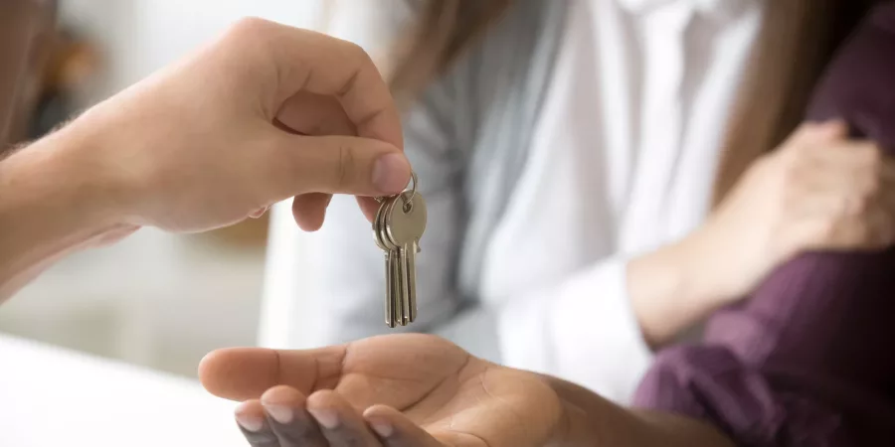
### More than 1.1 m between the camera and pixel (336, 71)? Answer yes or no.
no

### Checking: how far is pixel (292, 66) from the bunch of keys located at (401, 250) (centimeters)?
about 9.0 cm

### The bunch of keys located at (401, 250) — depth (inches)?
about 20.6 in

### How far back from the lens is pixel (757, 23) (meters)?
about 0.765 m

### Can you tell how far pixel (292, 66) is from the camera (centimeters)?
about 51.7 cm

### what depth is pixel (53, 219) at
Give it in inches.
about 20.1 in

